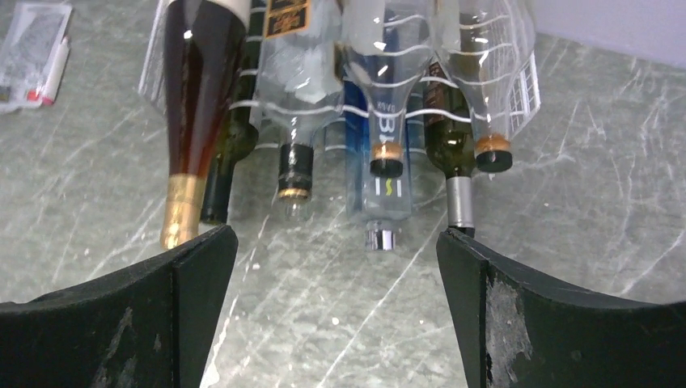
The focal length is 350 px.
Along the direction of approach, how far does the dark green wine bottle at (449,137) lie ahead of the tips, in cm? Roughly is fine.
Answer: roughly 22 cm
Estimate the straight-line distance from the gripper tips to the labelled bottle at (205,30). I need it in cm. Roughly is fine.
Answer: roughly 26 cm
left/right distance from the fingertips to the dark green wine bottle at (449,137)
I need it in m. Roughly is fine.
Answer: 0.12 m right
